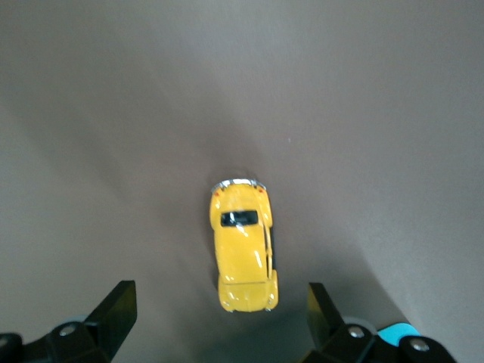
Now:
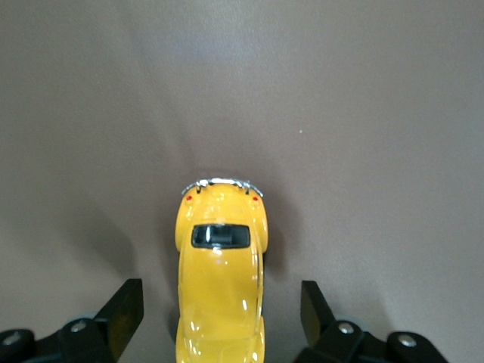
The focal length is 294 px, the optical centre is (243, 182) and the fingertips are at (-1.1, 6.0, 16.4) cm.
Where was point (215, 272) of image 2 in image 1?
[238, 241]
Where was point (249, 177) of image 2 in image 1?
[255, 172]
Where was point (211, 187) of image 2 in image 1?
[230, 186]
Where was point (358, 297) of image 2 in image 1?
[344, 253]
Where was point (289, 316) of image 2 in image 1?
[294, 269]
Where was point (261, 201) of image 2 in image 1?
[265, 192]
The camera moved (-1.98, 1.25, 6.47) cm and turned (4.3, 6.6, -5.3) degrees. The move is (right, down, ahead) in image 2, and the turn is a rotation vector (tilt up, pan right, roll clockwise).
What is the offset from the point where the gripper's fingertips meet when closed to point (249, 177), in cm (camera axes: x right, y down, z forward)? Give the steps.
In image 1: (255, 172)
Lens distortion: small
Corrected for the turn = (255, 172) rotated by (-4.3, -6.6, 5.3) degrees = (221, 194)
Disparity in x = 221 − 249 = -28 px
Pixels from centre = 221 − 243 = -22 px
Depth = (focal length × move right − pixels from centre × move ahead) ÷ disparity = (294 × (-1.98) − (-22) × 6.47) ÷ (-28) = (-582.12 − (-142.34)) ÷ (-28) = -439.78 ÷ (-28) = 15.7 cm
Right of the camera = (x − centre x) × depth ÷ focal length = (249 − 243) × 15.7 ÷ 294 = 0.3 cm
Down from the camera = (y − centre y) × depth ÷ focal length = (177 − 182) × 15.7 ÷ 294 = -0.3 cm
Offset = (right, down, depth) − fingertips = (0.3, -0.3, 15.7) − (-1.1, 6.0, 16.4) = (1.4, -6.3, -0.7) cm
Between the fingers? no
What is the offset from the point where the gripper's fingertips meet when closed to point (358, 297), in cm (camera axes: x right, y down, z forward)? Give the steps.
In image 1: (344, 253)
Lens distortion: small
Corrected for the turn = (344, 253) rotated by (-4.3, -6.6, 5.3) degrees = (301, 282)
Disparity in x = 301 − 358 = -57 px
Pixels from centre = 301 − 243 = 58 px
Depth = (focal length × move right − pixels from centre × move ahead) ÷ disparity = (294 × (-1.98) − 58 × 6.47) ÷ (-57) = (-582.12 − 375.26) ÷ (-57) = -957.38 ÷ (-57) = 16.8 cm
Right of the camera = (x − centre x) × depth ÷ focal length = (358 − 243) × 16.8 ÷ 294 = 6.6 cm
Down from the camera = (y − centre y) × depth ÷ focal length = (297 − 182) × 16.8 ÷ 294 = 6.6 cm
Offset = (right, down, depth) − fingertips = (6.6, 6.6, 16.8) − (-1.1, 6.0, 16.4) = (7.7, 0.6, 0.4) cm
Between the fingers? no
